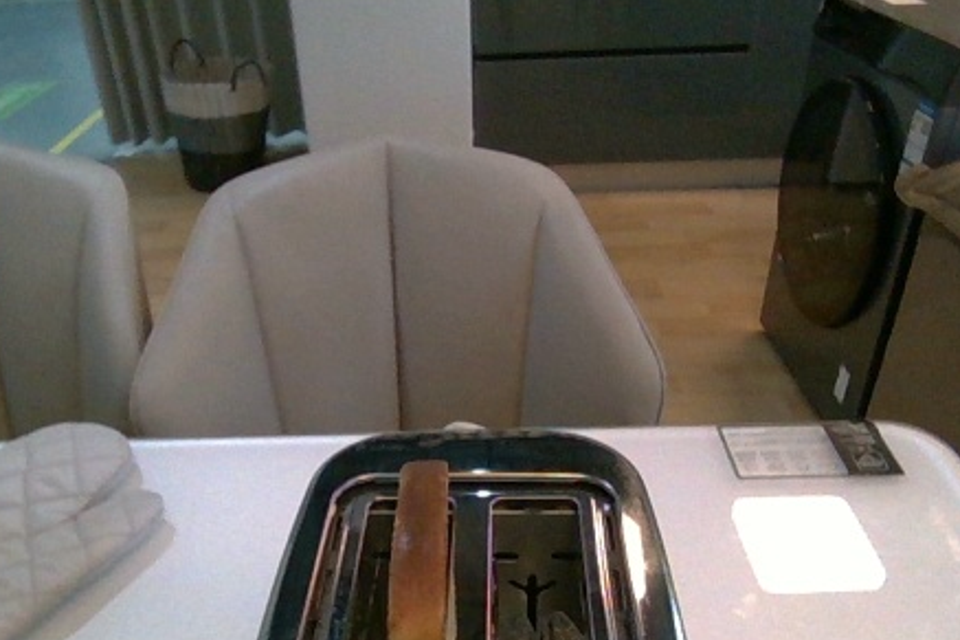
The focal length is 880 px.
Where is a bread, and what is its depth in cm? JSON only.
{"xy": [416, 616], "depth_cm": 28.6}
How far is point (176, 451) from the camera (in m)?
0.73
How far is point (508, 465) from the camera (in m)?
0.39
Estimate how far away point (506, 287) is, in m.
0.87
